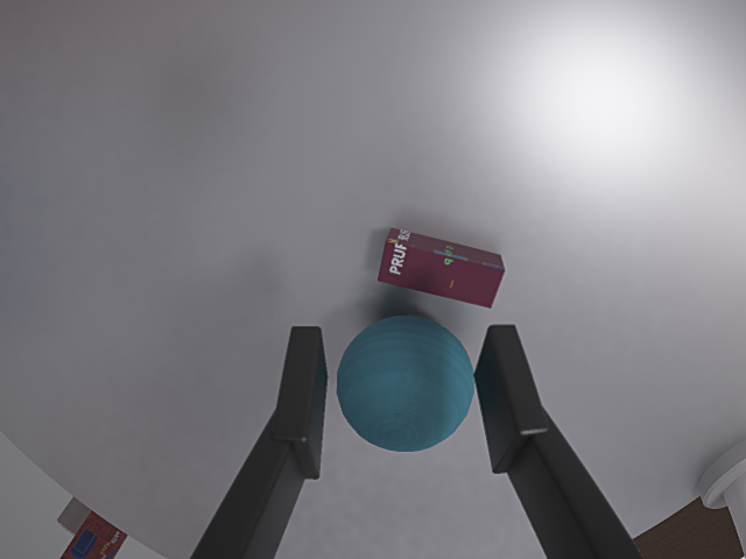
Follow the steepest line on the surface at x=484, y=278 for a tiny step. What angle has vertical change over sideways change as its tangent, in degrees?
0

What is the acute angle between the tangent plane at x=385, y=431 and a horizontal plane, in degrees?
9

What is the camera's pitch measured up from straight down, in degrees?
30

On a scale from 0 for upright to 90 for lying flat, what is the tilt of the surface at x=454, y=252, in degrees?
1

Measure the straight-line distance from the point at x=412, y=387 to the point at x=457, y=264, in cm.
5.5

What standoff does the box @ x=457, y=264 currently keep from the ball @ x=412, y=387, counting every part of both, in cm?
1.2

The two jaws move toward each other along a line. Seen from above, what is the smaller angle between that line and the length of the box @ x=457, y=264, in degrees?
10

